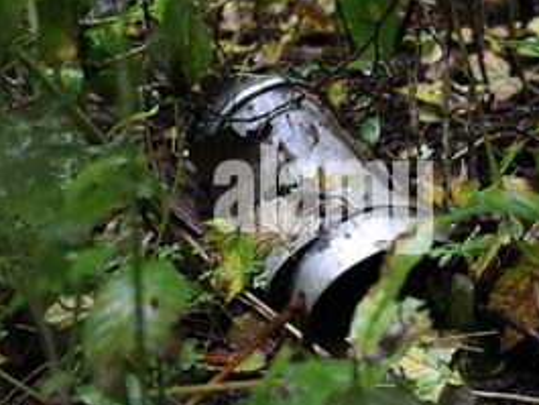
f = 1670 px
The camera sees the point at (60, 19) at a depth of 3.8 feet.
The direct distance between the point at (356, 196) and the dented metal casing at (304, 194) works out to 0.2 feet.
The camera sees the dented metal casing at (304, 194) at a depth of 4.5 feet.
Measured from the camera, the point at (493, 322) is 4.3 feet away.
The direct distance between the point at (308, 119) and the point at (493, 322) works out to 0.9 feet.
